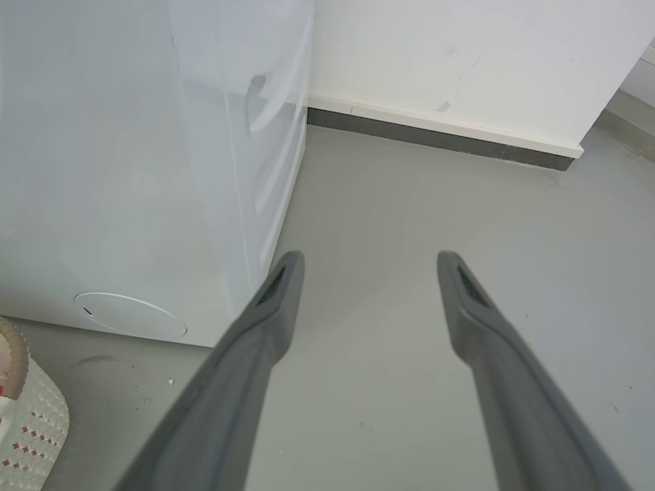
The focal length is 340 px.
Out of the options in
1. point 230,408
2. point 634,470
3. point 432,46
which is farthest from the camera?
point 432,46

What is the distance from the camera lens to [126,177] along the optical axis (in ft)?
0.753

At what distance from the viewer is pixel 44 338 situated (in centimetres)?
45.7

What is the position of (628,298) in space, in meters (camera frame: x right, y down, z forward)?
(0.583, 0.104, 0.583)

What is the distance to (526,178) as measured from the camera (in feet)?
2.624

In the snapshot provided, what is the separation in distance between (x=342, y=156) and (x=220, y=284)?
542 millimetres

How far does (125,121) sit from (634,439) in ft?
2.256

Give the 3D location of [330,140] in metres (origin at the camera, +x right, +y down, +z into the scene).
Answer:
(0.009, -0.260, 0.829)

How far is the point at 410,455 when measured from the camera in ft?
1.324

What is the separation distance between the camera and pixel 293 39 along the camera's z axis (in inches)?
18.86

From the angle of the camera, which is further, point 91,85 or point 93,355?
point 93,355

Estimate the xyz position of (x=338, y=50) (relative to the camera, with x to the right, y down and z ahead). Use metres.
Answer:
(0.023, -0.423, 0.722)

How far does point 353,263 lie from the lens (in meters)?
0.592

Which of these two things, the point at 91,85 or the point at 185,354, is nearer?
the point at 91,85

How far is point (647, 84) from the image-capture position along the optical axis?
3.467ft

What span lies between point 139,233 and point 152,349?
252mm

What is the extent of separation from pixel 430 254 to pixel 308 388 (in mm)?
323

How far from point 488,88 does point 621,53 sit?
11.07 inches

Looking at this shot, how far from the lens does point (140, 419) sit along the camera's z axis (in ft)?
1.353

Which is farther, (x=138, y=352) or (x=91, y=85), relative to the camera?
(x=138, y=352)

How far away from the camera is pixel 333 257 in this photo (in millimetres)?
597

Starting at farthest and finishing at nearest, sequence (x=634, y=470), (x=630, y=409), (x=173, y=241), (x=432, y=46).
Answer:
1. (x=432, y=46)
2. (x=630, y=409)
3. (x=634, y=470)
4. (x=173, y=241)

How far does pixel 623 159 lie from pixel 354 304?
3.296 ft
